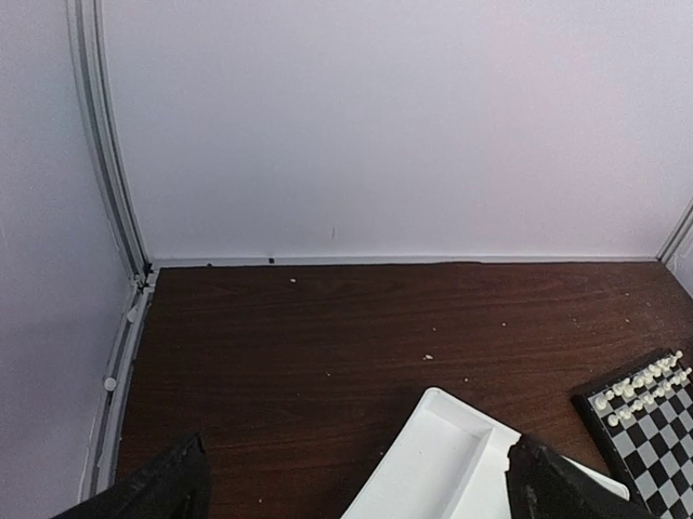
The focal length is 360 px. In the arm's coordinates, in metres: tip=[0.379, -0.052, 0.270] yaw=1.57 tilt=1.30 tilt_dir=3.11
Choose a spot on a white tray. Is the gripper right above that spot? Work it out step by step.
White tray: at (444, 467)
Going straight down, the gripper lands: below the image
Gap right in the image ≈ 0.116 m
Gap up in the image ≈ 0.086 m
Image right, in the arm's axes = (cos(yaw), sin(yaw)) = (cos(1.57), sin(1.57)) = (0.001, 1.000)
Image up, in the arm's axes = (-sin(yaw), cos(yaw)) = (-1.000, 0.001)
Move = gap right * image right + gap up * image up = 0.116 * (0.001, 1.000) + 0.086 * (-1.000, 0.001) = (-0.086, 0.116) m
Target = tip + move = (0.379, -0.052) + (-0.086, 0.116) = (0.293, 0.064) m
Distance to move = sqrt((-0.086)^2 + 0.116^2) = 0.144 m
Lined up (within 0.02 m)? 0.144 >= 0.02, so no
